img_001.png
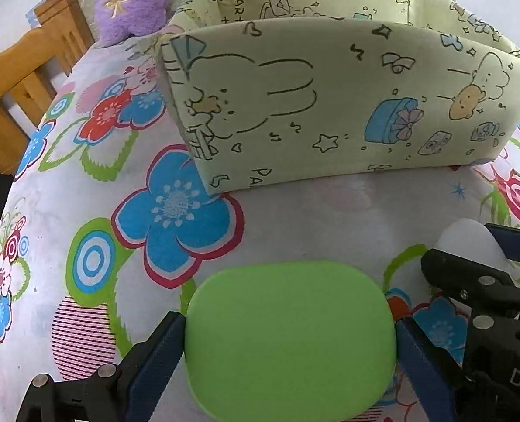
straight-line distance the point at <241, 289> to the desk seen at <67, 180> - 18.1cm
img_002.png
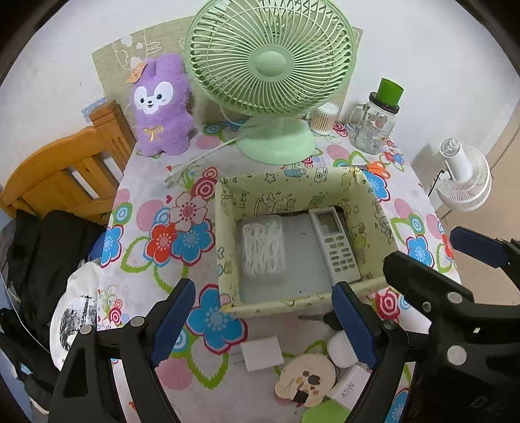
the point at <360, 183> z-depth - 24.4cm
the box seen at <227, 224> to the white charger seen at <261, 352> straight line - 15.7cm
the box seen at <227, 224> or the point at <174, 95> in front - the box seen at <227, 224>
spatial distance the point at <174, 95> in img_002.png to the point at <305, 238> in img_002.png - 35.5cm
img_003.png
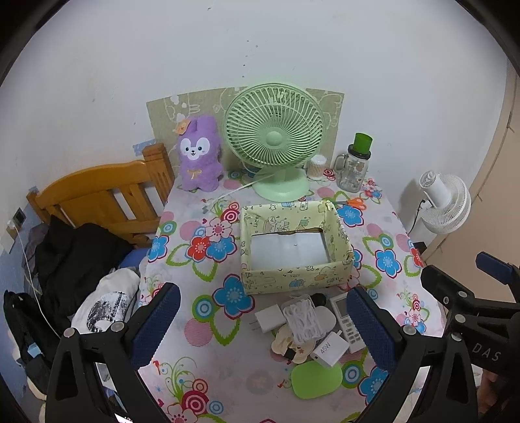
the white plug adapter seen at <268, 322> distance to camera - 32.6cm
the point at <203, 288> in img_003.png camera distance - 39.0cm
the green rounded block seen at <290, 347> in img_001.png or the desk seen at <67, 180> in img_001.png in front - the green rounded block
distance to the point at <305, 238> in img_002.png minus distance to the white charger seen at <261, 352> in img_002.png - 9.0cm
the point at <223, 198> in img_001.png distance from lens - 15.6cm
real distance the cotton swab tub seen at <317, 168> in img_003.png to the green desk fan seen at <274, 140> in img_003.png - 26.5cm
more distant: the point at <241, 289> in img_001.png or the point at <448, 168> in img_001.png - the point at <448, 168> in img_001.png
